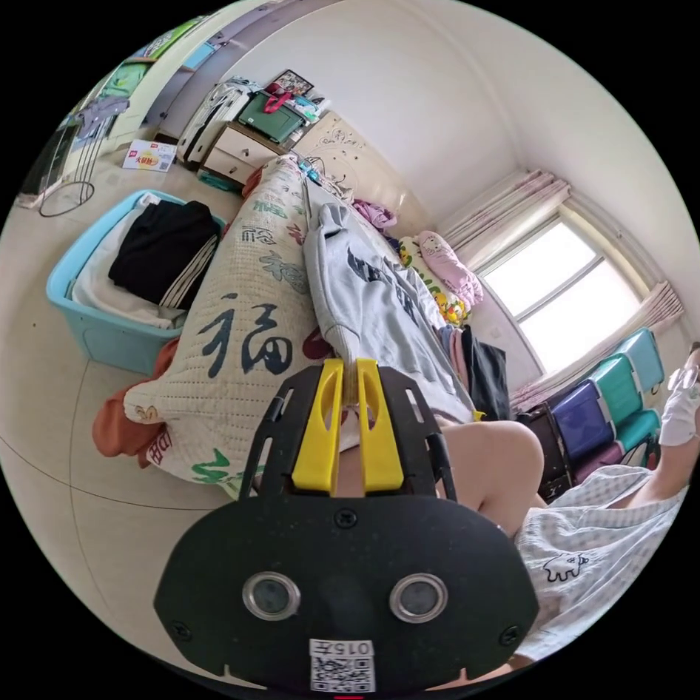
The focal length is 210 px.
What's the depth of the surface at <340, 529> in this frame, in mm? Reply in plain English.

The surface at <340, 529> sits 41 mm from the camera.

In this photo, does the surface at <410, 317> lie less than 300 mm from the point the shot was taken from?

No.

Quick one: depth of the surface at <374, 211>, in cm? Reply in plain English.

The range from the camera to the surface at <374, 211> is 189.0 cm.

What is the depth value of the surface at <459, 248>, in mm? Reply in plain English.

The surface at <459, 248> is at a depth of 2138 mm.

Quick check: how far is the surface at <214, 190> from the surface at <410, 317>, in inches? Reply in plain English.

The 3D distance between the surface at <214, 190> and the surface at <410, 317> comes to 65.3 in.

